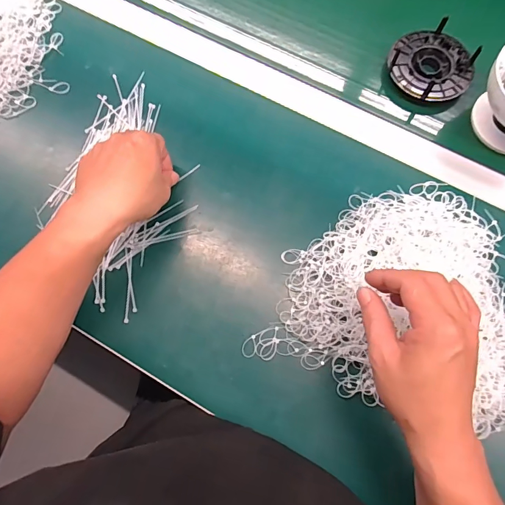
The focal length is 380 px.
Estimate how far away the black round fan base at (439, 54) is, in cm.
46.8
